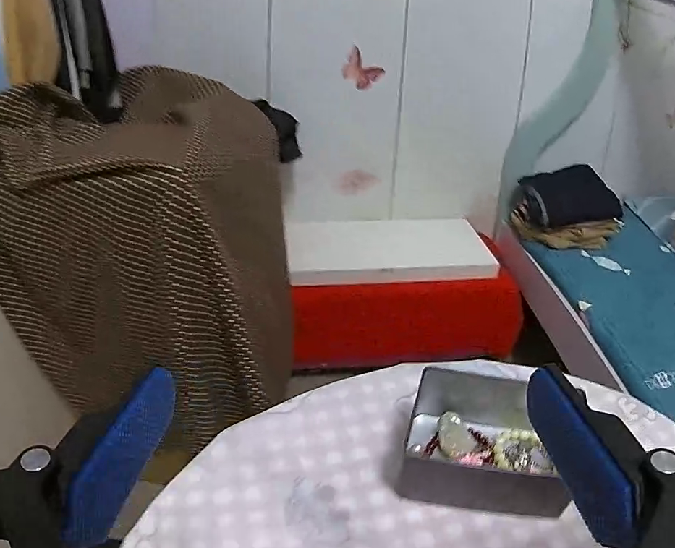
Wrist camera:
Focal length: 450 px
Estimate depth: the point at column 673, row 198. 1.366 m.
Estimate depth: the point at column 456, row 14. 1.123 m.
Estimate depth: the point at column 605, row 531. 0.063 m.
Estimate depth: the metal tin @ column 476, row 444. 0.365 m.
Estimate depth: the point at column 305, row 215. 1.454 m.
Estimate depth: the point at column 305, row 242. 1.333 m.
